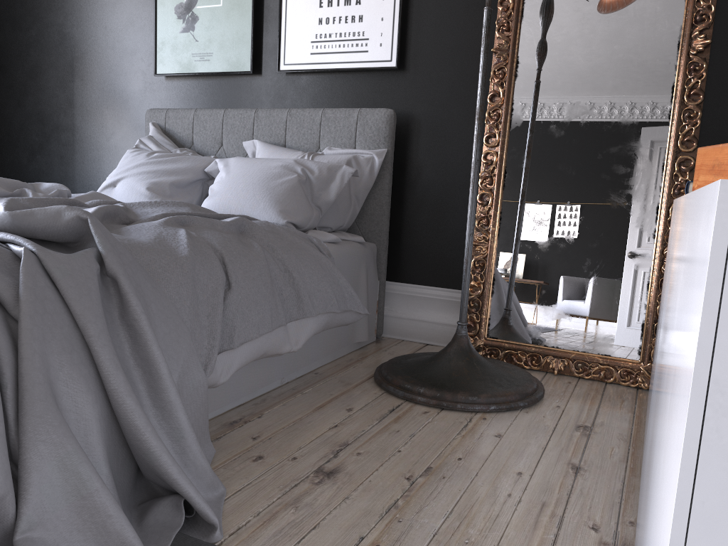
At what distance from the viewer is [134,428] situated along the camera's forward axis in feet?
4.88

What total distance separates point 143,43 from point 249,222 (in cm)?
236

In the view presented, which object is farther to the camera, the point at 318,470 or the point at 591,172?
the point at 591,172

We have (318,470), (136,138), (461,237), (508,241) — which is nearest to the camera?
(318,470)

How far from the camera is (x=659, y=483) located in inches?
26.8

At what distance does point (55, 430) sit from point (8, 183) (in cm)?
200

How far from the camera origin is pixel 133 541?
51.9 inches

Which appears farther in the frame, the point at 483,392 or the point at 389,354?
the point at 389,354

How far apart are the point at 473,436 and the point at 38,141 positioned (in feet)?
13.8

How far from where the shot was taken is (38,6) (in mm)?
4659

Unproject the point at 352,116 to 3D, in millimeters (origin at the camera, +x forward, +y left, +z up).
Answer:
(3510, 61, 943)

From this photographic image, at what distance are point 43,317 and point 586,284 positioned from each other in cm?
244

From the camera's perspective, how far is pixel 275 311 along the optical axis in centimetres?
234

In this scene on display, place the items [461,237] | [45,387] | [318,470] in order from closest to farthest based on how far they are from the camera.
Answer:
[45,387] → [318,470] → [461,237]

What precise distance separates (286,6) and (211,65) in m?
0.63

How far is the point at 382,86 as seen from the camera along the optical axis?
3580mm

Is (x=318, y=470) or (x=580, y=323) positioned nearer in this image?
(x=318, y=470)

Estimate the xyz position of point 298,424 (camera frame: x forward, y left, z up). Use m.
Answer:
(2.29, 0.24, -0.51)

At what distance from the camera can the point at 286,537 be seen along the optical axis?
156 centimetres

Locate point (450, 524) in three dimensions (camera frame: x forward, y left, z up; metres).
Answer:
(1.67, -0.23, -0.63)

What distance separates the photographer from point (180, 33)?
4077mm

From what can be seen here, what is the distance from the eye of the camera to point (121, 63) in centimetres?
438

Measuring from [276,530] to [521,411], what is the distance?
1306 millimetres
